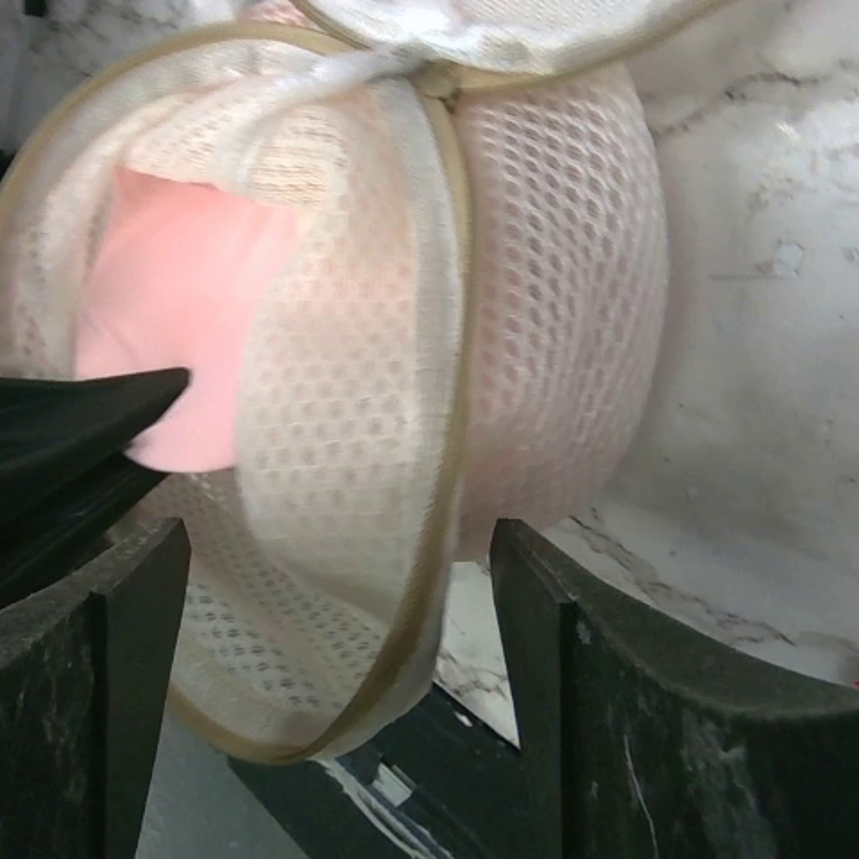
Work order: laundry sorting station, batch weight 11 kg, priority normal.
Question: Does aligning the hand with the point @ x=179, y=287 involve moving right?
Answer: No

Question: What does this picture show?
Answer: Black gripper jaws are near a pale, rounded mesh item with a smooth pink piece inside it, in front of a white marble-patterned surface.

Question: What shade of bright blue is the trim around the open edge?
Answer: The trim isn't blue; it is tan.

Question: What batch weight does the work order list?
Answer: 11 kg

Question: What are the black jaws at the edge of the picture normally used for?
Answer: Gripping and holding things

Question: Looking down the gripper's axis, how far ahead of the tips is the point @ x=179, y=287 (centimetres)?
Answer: About 6.9 centimetres

